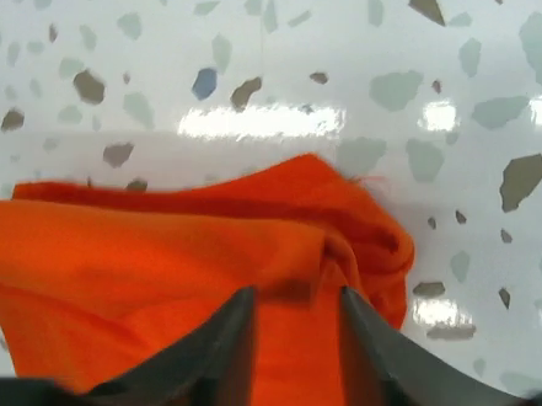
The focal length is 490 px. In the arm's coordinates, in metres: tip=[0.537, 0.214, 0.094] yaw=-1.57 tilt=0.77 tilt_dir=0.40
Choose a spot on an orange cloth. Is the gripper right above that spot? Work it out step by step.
Orange cloth: pixel (84, 316)
Where the gripper would land: (347, 256)
Gap right in the picture: about -0.152 m
Gap up in the picture: about -0.047 m
Picture right, in the arm's axes = (cos(yaw), sin(yaw)) = (cos(-1.57), sin(-1.57)) = (0.001, -1.000)
Picture up, in the arm's axes = (-sin(yaw), cos(yaw)) = (1.000, 0.001)
Move = gap right * picture right + gap up * picture up = -0.152 * (0.001, -1.000) + (-0.047) * (1.000, 0.001) = (-0.047, 0.152) m
Target = tip + move = (0.537, 0.214) + (-0.047, 0.152) = (0.490, 0.366) m
Length of the move = sqrt((-0.047)^2 + 0.152^2) = 0.159 m
Lined up (within 0.02 m)? 0.159 >= 0.02, so no
